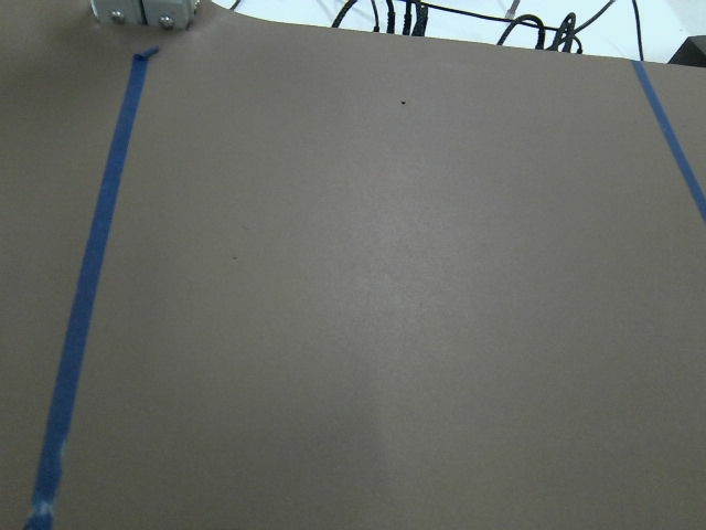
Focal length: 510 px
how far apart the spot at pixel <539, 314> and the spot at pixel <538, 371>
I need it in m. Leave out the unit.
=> 0.036
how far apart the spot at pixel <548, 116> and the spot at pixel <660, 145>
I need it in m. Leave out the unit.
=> 0.091
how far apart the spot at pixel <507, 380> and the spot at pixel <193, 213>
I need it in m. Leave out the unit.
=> 0.203
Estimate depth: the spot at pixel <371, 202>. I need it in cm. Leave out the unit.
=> 32.6
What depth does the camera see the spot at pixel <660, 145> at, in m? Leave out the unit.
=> 0.396
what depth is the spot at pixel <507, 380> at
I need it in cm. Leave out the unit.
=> 27.8
